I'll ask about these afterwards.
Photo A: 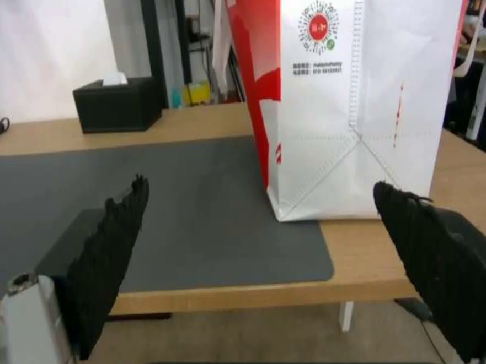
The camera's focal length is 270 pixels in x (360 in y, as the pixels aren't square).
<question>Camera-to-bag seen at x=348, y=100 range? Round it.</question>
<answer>0.34 metres</answer>
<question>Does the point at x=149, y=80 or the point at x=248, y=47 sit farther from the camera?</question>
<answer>The point at x=149, y=80</answer>
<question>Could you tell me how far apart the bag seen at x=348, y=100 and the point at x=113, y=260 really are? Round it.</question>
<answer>0.32 metres</answer>
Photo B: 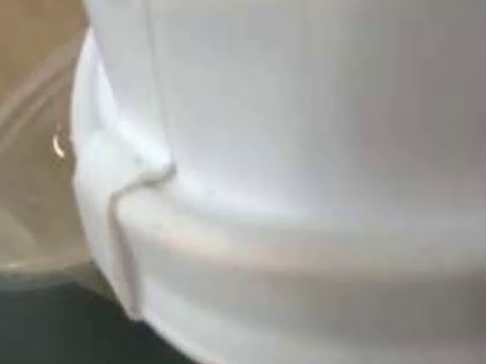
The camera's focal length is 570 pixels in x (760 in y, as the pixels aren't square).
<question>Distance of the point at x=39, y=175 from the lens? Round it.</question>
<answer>0.29 metres</answer>
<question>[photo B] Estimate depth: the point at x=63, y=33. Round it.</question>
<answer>0.50 metres</answer>
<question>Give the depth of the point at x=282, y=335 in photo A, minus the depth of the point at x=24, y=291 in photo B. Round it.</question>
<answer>0.88 metres</answer>
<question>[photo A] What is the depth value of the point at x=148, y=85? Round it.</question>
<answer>0.77 metres</answer>
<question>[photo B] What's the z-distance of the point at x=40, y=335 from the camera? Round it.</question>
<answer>0.30 metres</answer>
